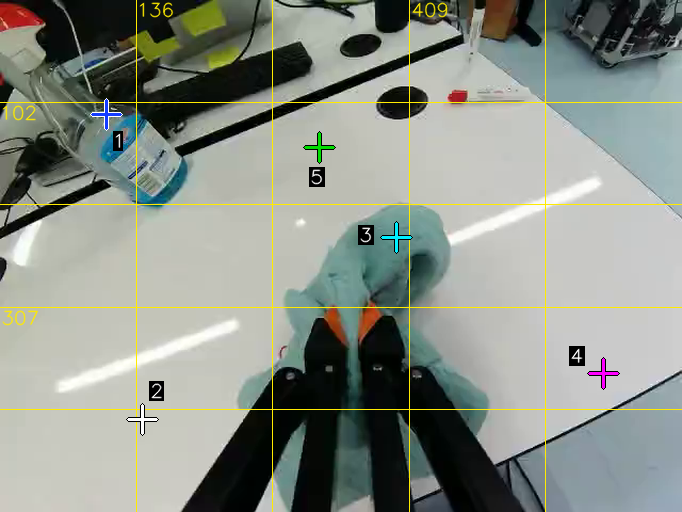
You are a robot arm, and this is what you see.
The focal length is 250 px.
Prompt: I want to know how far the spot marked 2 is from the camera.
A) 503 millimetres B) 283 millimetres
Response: B

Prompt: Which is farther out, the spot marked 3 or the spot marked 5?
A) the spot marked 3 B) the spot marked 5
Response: B

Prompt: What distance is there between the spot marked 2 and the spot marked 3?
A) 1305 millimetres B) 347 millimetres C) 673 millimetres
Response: B

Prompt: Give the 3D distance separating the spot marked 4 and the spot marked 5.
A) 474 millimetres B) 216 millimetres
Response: A

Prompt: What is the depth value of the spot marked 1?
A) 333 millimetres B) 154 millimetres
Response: A

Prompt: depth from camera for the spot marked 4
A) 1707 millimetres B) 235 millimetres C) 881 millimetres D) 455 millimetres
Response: B

